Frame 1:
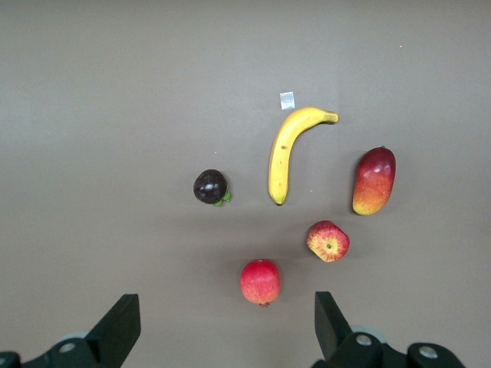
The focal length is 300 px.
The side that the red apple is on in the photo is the right.
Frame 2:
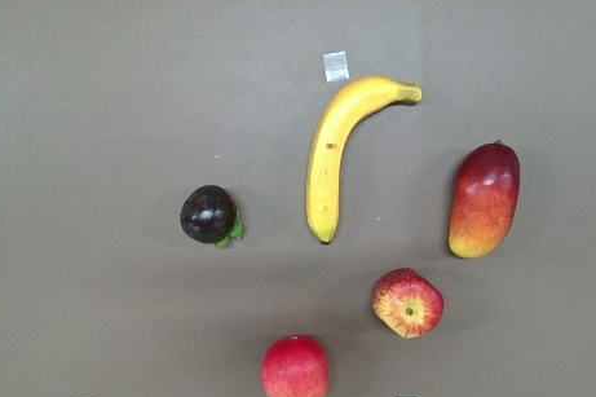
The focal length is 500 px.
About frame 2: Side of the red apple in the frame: right.
